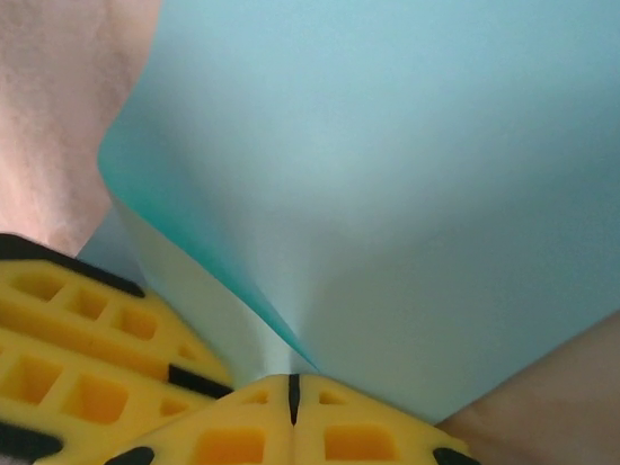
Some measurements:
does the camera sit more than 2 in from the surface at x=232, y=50 Yes.
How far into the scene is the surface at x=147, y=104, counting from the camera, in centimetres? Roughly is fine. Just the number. 11
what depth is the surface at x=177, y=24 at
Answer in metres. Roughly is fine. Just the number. 0.09
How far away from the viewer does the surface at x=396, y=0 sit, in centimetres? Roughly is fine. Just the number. 6
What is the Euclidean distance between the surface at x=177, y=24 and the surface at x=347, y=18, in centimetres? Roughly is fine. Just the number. 4
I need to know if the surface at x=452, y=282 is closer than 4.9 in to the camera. Yes.
